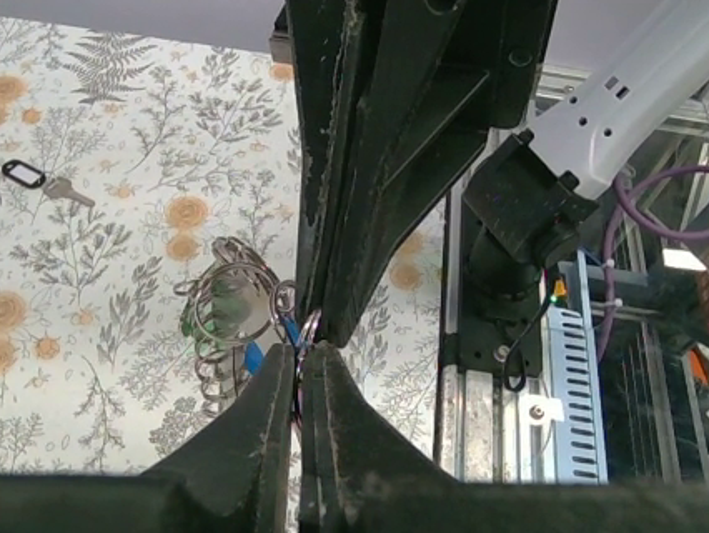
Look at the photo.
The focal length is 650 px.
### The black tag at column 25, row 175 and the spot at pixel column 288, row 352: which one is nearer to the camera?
The spot at pixel column 288, row 352

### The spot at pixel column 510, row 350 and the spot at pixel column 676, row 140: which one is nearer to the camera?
The spot at pixel column 510, row 350

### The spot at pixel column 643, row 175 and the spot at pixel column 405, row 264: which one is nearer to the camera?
The spot at pixel column 405, row 264

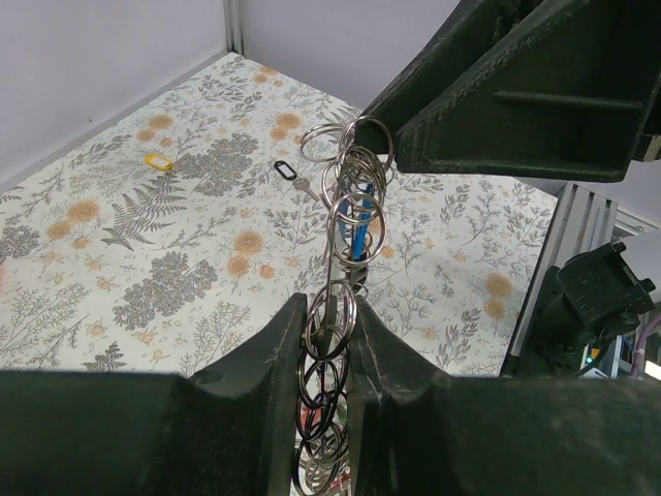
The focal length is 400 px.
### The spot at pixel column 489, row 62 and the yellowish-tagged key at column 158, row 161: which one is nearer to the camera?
The spot at pixel column 489, row 62

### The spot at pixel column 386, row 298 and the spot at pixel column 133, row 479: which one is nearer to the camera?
The spot at pixel column 133, row 479

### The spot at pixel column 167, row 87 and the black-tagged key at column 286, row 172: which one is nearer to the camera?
The black-tagged key at column 286, row 172

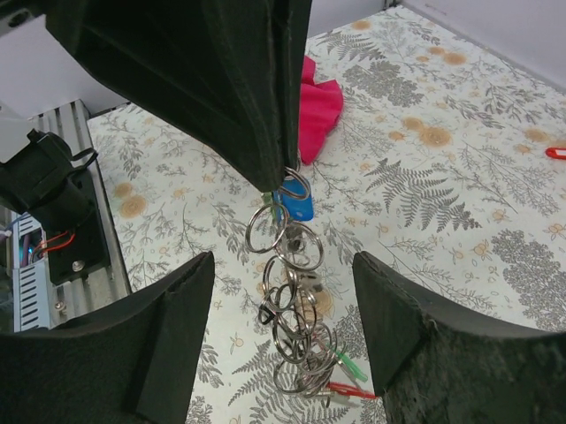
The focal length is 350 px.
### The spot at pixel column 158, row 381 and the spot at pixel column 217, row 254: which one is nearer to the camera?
The spot at pixel column 158, row 381

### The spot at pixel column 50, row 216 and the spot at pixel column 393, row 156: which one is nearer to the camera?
The spot at pixel column 50, row 216

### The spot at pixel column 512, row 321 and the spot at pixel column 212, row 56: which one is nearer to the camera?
The spot at pixel column 212, row 56

